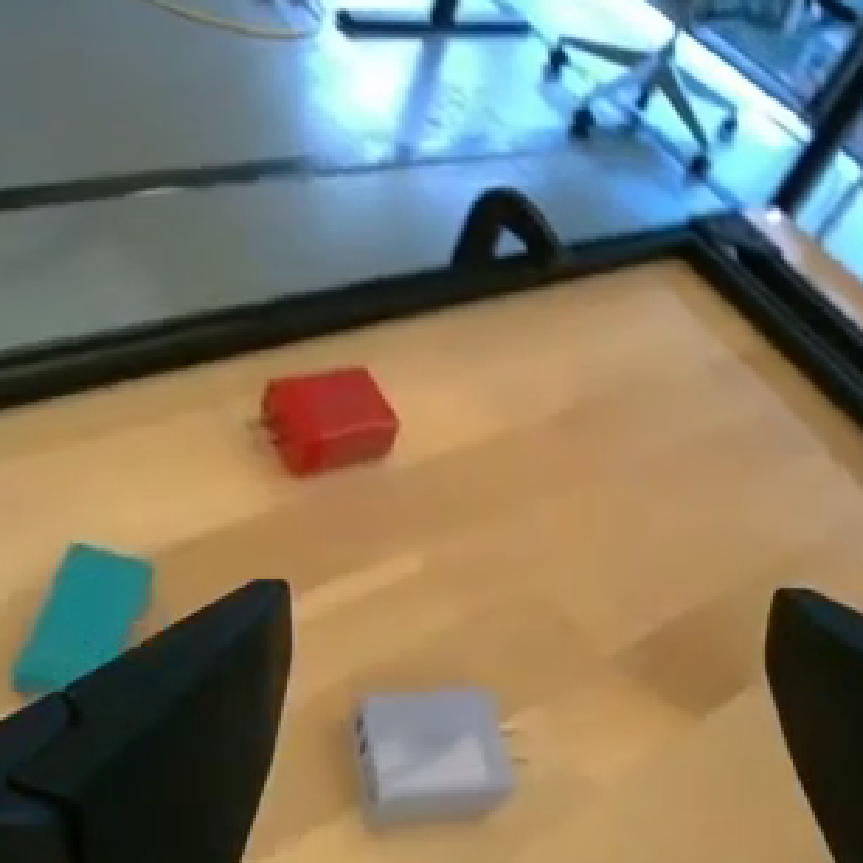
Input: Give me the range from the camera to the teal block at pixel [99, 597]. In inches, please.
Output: 14
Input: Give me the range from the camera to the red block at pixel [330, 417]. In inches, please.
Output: 18
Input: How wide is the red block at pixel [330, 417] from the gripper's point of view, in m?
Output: 0.06
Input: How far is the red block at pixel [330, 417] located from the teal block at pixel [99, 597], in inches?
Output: 6
